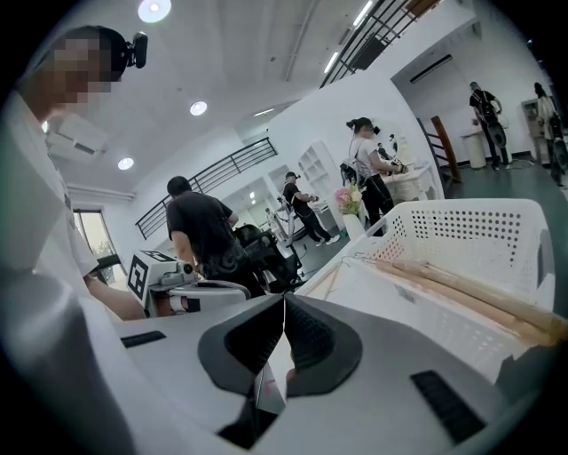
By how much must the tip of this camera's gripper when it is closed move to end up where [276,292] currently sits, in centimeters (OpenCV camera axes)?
(-9.3, 64.6, 128.8)

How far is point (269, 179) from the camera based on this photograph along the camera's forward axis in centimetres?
450.5

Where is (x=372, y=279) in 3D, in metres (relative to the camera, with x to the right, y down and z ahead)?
(0.166, 0.096, 0.222)

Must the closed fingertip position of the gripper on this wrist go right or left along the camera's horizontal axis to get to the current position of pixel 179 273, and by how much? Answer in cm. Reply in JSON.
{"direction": "left", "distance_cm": 16.2}

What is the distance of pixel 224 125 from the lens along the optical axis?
13.176 ft

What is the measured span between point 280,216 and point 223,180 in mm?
2399

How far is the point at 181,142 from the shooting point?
355.9 centimetres

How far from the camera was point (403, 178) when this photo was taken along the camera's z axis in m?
1.098

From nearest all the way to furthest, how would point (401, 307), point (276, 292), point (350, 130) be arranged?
point (401, 307)
point (276, 292)
point (350, 130)

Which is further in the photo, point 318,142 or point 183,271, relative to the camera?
point 318,142

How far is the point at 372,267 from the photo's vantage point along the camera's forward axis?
0.682 feet

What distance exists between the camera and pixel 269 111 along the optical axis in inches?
169.36

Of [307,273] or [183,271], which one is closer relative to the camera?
[183,271]

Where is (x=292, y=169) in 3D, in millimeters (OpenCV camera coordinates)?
(232, -2012, 4268)

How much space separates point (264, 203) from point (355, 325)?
516.3cm

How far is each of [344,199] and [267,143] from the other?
16.748ft

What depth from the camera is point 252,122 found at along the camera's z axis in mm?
4342

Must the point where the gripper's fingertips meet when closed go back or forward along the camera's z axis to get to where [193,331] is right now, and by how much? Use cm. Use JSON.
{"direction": "back", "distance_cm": 6.0}

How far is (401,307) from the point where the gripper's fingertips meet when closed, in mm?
237

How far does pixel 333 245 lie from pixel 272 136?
408.0 cm

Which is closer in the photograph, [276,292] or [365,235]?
[365,235]

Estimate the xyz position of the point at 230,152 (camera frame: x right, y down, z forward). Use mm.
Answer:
(-1959, -2731, 4188)

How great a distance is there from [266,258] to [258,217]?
3893mm

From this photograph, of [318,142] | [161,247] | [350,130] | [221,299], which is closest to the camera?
[221,299]

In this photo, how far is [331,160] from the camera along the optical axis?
245.0cm

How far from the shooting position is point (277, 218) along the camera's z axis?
410.3 cm

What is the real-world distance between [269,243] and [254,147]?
4487 mm
